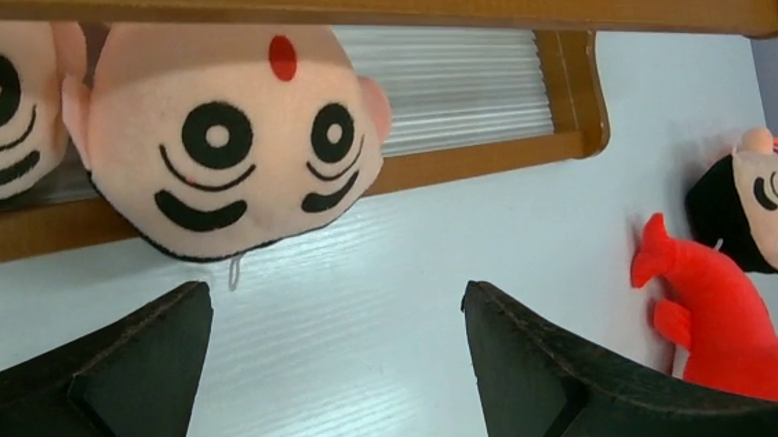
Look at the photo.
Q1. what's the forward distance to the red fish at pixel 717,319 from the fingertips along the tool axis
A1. ~0.135 m

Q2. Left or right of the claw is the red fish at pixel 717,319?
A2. right

